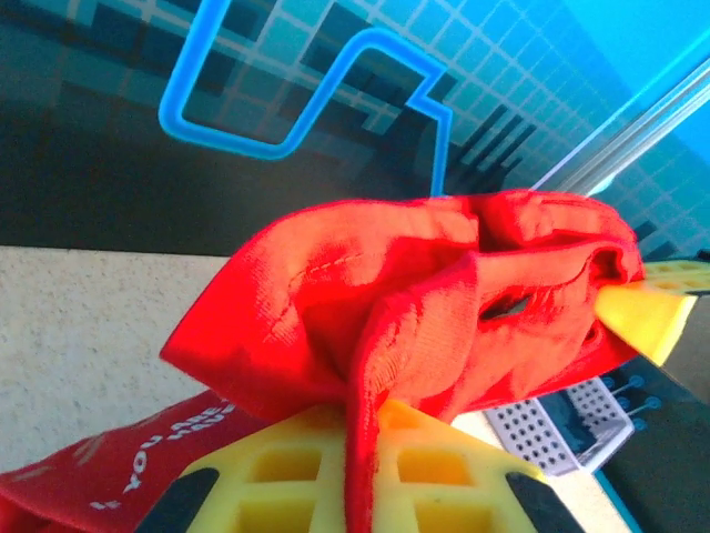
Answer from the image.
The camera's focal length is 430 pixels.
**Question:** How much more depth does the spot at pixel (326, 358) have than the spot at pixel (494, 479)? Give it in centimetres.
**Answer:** 2.1

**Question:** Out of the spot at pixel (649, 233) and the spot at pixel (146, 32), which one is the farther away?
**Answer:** spot at pixel (649, 233)

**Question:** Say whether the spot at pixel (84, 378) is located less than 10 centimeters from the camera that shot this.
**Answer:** No

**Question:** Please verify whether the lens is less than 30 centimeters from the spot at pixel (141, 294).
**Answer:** No

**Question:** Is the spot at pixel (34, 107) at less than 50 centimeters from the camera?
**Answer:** Yes

